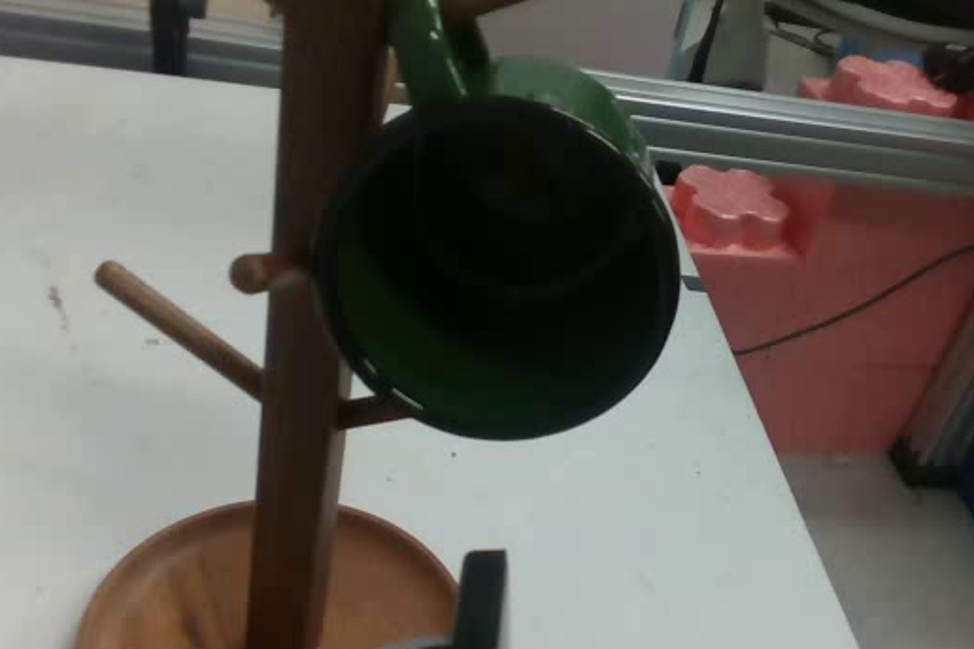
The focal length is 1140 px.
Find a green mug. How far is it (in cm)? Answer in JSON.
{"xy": [495, 261], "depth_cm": 36.3}
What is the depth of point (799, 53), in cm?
273.4
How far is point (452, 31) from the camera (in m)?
0.278
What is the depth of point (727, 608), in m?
0.522
